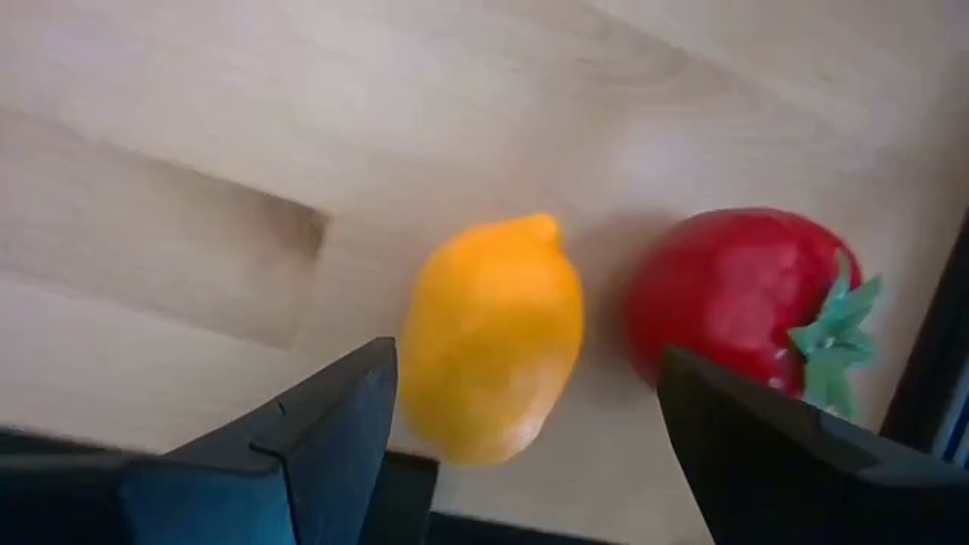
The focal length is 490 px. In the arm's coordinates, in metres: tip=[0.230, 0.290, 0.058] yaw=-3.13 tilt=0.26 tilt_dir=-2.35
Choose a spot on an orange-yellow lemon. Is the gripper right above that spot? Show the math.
Orange-yellow lemon: at (492, 356)
Spot straight below the gripper: (511, 330)
Error right in the picture ≈ -0.005 m
Error up in the picture ≈ -0.007 m
Picture right, in the arm's axes = (cos(yaw), sin(yaw)) = (cos(-3.13), sin(-3.13)) = (-1.000, -0.012)
Picture up, in the arm's axes = (-sin(yaw), cos(yaw)) = (0.012, -1.000)
Move = error right × picture right + error up × picture up = -0.005 × (-1.000, -0.012) + (-0.007) × (0.012, -1.000) = (0.005, 0.007) m
New position = tip + move = (0.230, 0.290) + (0.005, 0.007) = (0.235, 0.297) m
Length of the move = √(0.005² + 0.007²) = 0.009 m
Lined up (within 0.02 m)? 0.009 < 0.02, so yes
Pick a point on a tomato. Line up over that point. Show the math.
Tomato: at (735, 295)
Spot straight below the gripper: (511, 330)
Error right in the picture ≈ 0.061 m
Error up in the picture ≈ 0.007 m
Picture right, in the arm's axes = (cos(yaw), sin(yaw)) = (cos(-3.13), sin(-3.13)) = (-1.000, -0.012)
Picture up, in the arm's axes = (-sin(yaw), cos(yaw)) = (0.012, -1.000)
Move = error right × picture right + error up × picture up = 0.061 × (-1.000, -0.012) + 0.007 × (0.012, -1.000) = (-0.061, -0.008) m
New position = tip + move = (0.230, 0.290) + (-0.061, -0.008) = (0.169, 0.282) m
Length of the move = √((-0.061)² + (-0.008)²) = 0.062 m
Lined up already (within 0.02 m)? 0.062 ≥ 0.02, so no
